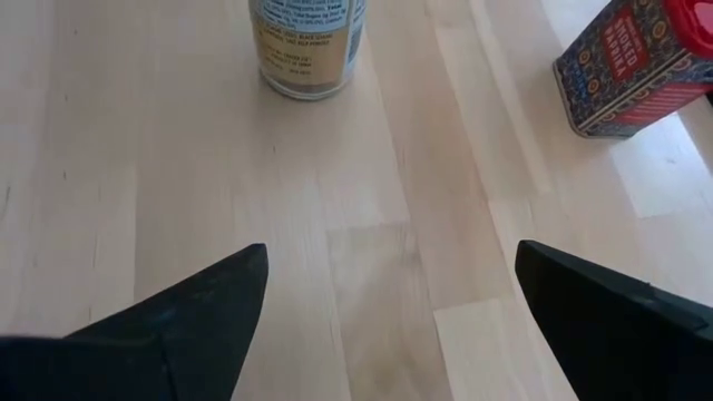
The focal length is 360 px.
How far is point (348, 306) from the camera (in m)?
0.179
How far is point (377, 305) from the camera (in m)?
0.181
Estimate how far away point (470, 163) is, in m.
0.216
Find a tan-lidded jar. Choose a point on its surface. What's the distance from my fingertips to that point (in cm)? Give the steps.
Where the fingertips would meet: at (391, 264), depth ≈ 10.9 cm
Tan-lidded jar: at (305, 45), depth ≈ 17.2 cm
Ahead = object depth − fingertip depth = 17.2 − 10.9 = 6.3 cm
Right of the fingertips ≈ -3.5 cm
Down from the fingertips ≈ -9.3 cm
Distance = √(ahead² + right² + down²) = √(6.3² + (-3.5)² + (-9.3)²) = 11.8 cm
